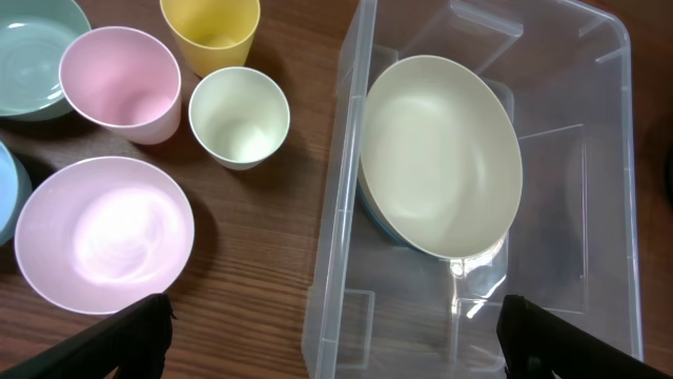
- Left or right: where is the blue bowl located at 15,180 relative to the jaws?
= left
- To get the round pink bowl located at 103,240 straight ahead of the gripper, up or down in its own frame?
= down
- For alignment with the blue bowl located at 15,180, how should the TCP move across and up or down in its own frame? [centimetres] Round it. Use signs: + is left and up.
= [24, -3]
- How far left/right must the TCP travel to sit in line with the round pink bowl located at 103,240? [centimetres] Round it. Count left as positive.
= 20
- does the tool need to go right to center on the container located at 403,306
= Yep.
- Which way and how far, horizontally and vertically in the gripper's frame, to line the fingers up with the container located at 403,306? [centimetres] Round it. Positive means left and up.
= [-7, -20]
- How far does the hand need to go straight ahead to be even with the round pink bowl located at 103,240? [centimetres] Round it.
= 17
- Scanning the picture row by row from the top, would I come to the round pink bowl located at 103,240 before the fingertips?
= Yep.
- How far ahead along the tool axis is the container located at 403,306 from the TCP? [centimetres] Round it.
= 20
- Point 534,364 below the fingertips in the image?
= Yep.
